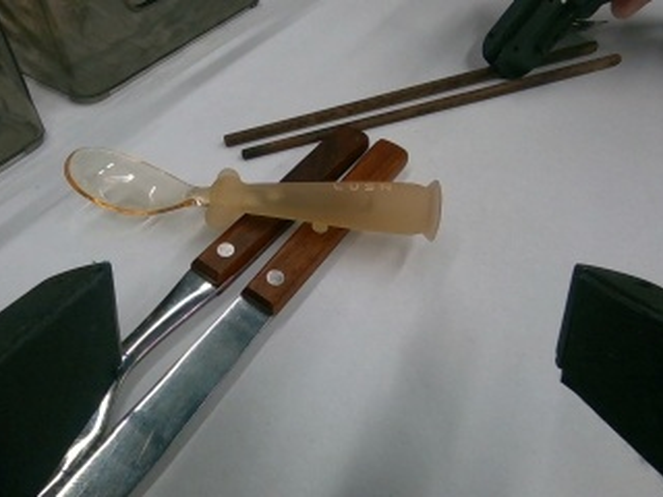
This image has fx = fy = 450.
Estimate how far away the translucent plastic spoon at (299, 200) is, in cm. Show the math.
Real span ≈ 12.6 cm
Endpoints: (68, 179), (439, 214)
Span in pixels = √((439 - 68)² + (214 - 179)²) = 373 px
Distance = focal length × real span / span in pixels = 450 × 12.6 / 373 = 15.2 cm
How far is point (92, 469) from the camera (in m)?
0.113
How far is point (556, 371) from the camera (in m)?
0.142
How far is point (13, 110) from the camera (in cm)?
17.2
